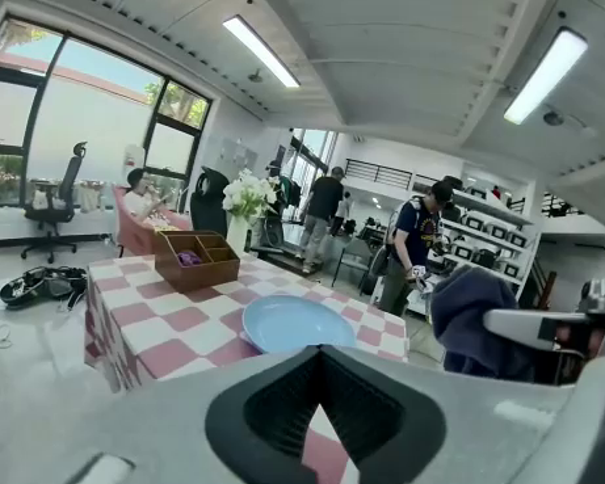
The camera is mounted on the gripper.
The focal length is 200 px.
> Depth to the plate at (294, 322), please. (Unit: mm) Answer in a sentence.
The range from the camera to the plate at (294, 322) is 449 mm.
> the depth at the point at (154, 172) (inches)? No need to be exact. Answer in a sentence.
Relative to the camera, the point at (154, 172) sits at a depth of 110 in.
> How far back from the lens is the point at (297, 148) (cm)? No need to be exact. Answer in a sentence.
Measured from the camera, the point at (297, 148) is 511 cm away.
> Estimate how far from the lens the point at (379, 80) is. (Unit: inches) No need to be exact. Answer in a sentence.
Along the camera's viewing axis, the point at (379, 80) is 79 in out.
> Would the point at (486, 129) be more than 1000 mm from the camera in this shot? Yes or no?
Yes.
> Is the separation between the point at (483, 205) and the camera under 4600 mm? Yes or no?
Yes.
